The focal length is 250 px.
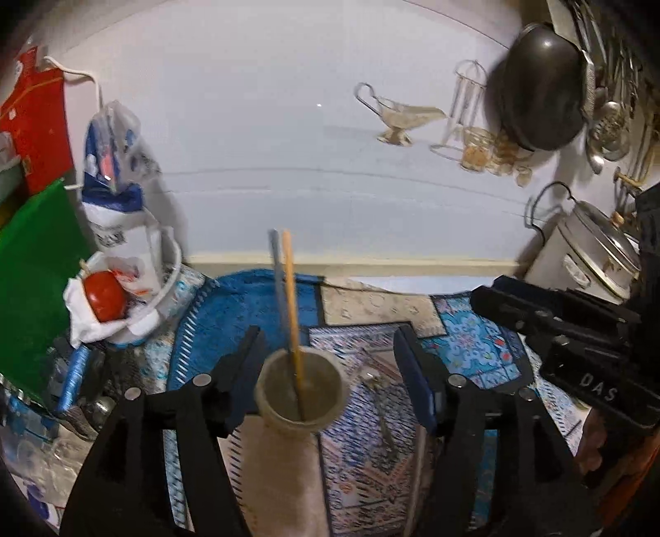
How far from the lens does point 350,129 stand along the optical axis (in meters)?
0.30

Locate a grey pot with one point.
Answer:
(590, 256)

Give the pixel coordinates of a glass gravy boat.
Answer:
[402,118]

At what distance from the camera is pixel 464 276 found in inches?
19.58

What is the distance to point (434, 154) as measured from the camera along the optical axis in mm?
330

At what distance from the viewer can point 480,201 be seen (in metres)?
0.39

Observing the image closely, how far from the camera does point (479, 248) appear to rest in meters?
0.48

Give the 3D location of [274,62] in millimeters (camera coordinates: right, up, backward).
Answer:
(-66, 241, -224)

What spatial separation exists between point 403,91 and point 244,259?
359 mm

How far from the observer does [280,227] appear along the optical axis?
0.39 m

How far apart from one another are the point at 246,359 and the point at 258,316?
310 mm

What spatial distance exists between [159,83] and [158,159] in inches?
4.45

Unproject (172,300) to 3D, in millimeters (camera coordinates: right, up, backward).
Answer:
(-215, -47, -295)

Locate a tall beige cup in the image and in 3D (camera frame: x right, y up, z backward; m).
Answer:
[299, 397], at (-0.034, -0.145, -0.254)

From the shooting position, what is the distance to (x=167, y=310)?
0.29m

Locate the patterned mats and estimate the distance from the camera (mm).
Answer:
(363, 455), 249 mm

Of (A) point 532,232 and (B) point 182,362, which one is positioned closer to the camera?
(B) point 182,362

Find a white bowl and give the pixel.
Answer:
(169,285)

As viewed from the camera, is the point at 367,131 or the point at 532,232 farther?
the point at 532,232

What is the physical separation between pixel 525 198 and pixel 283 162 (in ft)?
1.54

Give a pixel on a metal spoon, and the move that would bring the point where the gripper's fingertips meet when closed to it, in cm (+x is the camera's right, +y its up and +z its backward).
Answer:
(378, 397), offset (6.6, -14.5, -18.1)

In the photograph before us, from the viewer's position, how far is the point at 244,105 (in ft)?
0.84
